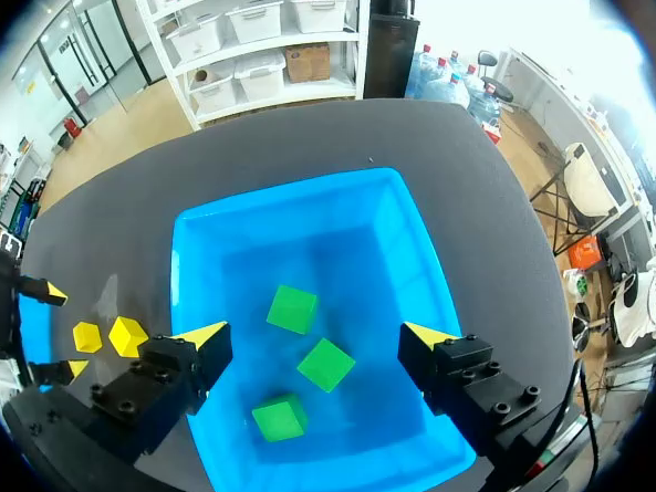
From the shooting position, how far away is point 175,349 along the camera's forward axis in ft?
0.220

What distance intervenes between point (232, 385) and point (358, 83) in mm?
1527

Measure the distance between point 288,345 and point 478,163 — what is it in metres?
0.319

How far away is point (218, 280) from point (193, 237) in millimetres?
52

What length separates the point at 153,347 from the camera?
0.064 metres

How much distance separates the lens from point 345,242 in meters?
0.210

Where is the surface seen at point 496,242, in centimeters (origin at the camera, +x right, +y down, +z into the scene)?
(18.9, -0.3, 21.4)

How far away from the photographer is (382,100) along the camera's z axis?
0.307m

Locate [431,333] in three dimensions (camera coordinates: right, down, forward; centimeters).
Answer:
(4.8, 4.1, 9.6)

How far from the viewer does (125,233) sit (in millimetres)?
226

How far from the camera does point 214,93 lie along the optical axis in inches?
40.53

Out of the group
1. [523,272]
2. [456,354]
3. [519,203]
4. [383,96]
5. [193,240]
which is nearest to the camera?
[456,354]

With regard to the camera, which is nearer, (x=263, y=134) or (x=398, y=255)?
(x=398, y=255)

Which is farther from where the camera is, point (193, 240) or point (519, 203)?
point (519, 203)

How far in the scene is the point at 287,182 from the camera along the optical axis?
245 millimetres

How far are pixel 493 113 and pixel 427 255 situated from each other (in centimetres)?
136.6

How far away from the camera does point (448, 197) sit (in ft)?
0.772

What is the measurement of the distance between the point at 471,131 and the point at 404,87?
53.58 inches

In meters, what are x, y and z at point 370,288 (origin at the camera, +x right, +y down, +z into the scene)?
(0.036, 0.036, 0.195)

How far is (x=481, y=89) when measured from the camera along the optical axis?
35.19 inches

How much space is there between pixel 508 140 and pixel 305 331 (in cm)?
162.0

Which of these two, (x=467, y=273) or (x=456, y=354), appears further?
(x=467, y=273)

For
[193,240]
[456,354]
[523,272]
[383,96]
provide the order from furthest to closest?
[383,96], [523,272], [193,240], [456,354]
